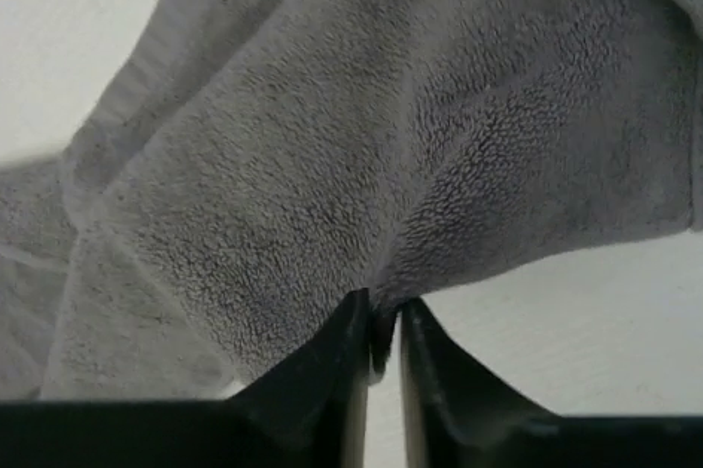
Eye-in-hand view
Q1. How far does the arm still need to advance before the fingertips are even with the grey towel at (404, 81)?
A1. About 5.8 cm.

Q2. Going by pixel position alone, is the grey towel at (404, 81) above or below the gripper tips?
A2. Above.

